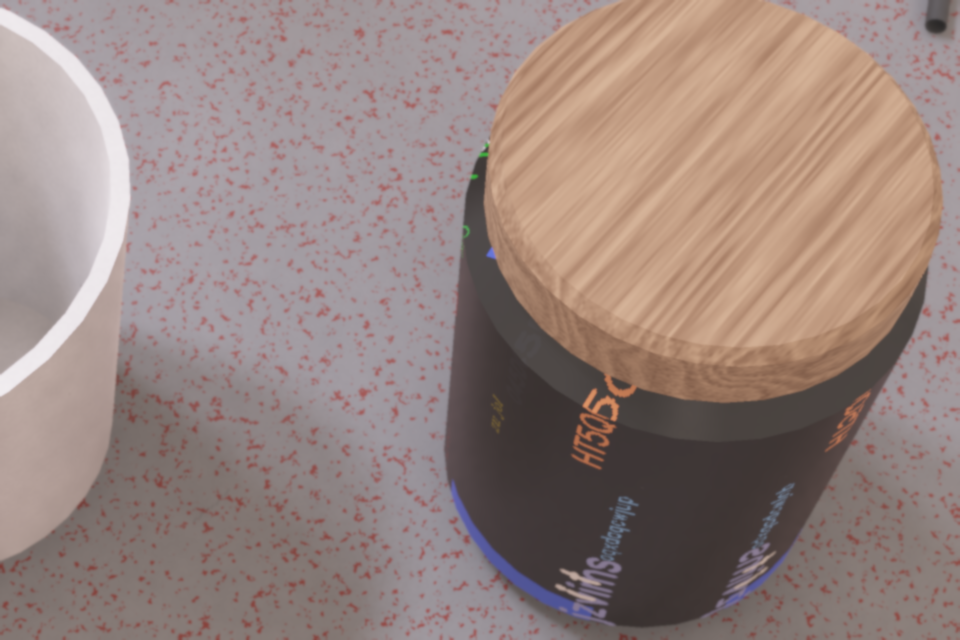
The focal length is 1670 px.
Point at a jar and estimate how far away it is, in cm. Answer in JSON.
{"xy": [679, 300], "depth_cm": 23.7}
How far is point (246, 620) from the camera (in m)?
0.322
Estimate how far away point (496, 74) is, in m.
0.392
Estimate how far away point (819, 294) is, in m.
0.239
